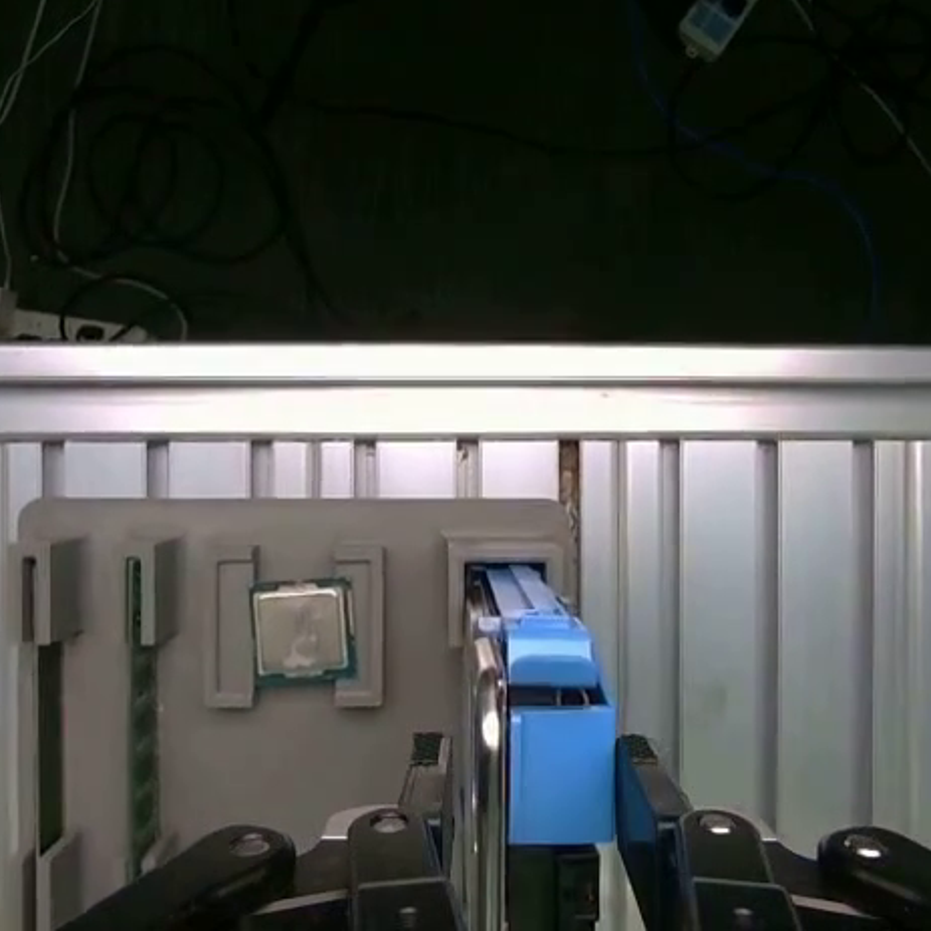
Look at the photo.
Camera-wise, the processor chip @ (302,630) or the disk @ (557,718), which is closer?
disk
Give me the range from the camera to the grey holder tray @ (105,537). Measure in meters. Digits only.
0.293
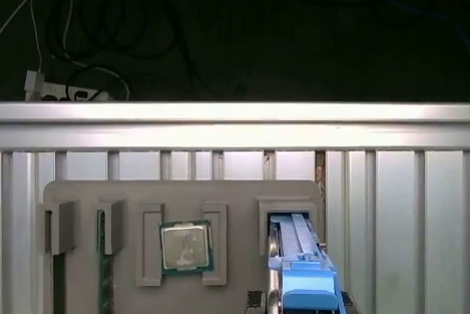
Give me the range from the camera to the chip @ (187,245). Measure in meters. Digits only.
0.285
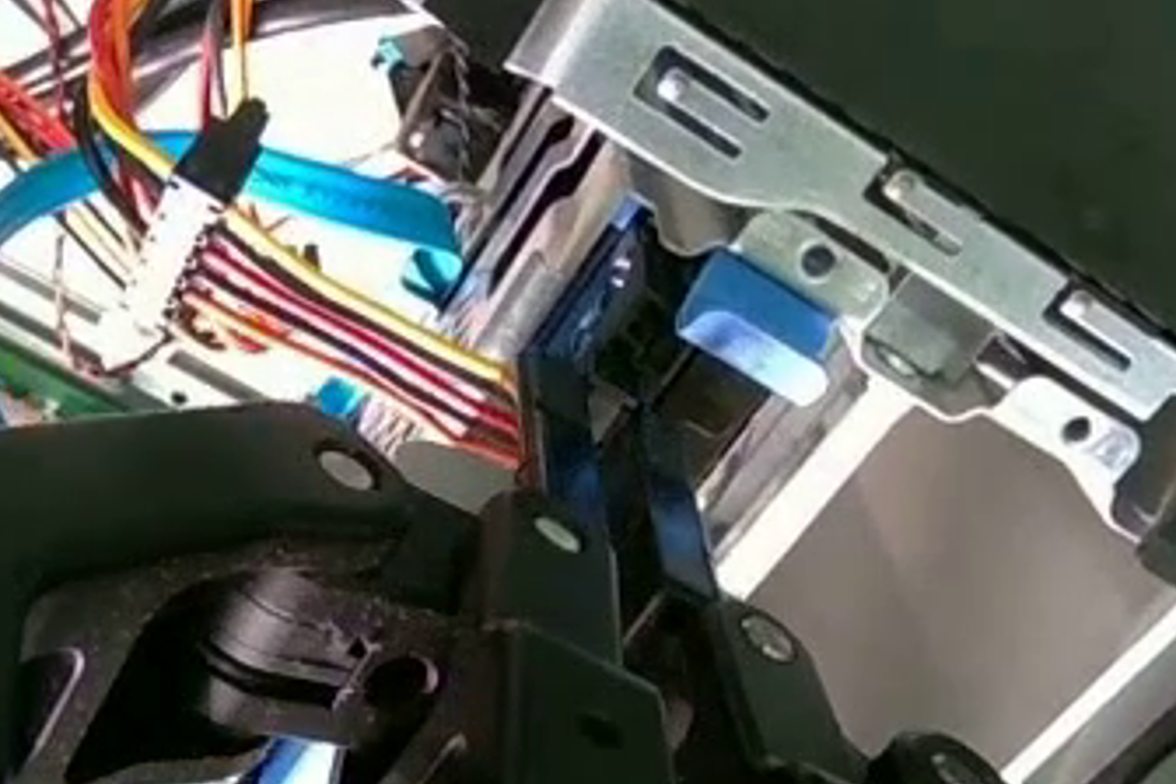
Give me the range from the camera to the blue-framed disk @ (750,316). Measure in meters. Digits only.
0.142
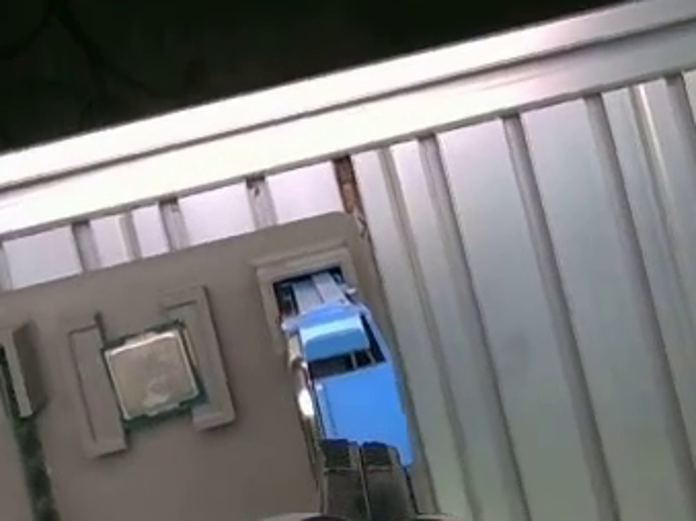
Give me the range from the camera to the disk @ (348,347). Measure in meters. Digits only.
0.202
